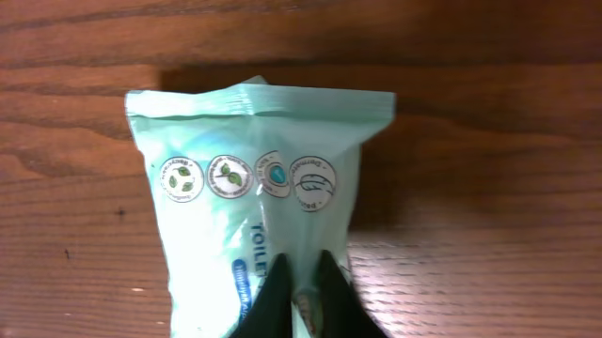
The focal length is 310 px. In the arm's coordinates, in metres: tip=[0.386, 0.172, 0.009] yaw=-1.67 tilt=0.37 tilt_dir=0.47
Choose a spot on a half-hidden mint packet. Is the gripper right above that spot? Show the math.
Half-hidden mint packet: at (249, 145)
Spot straight below the gripper: (308, 254)
Error right in the picture ~ -0.016 m
Error up in the picture ~ 0.042 m
Picture right, in the arm's axes = (cos(yaw), sin(yaw)) = (cos(-1.67), sin(-1.67)) = (-0.099, -0.995)
Picture up, in the arm's axes = (-sin(yaw), cos(yaw)) = (0.995, -0.099)
Move = error right * picture right + error up * picture up = -0.016 * (-0.099, -0.995) + 0.042 * (0.995, -0.099) = (0.043, 0.012) m
Goal = tip + move = (0.386, 0.172) + (0.043, 0.012) = (0.429, 0.184) m
Length of the move = sqrt(0.043**2 + 0.012**2) = 0.045 m
Lined up (within 0.02 m)? 0.045 >= 0.02, so no
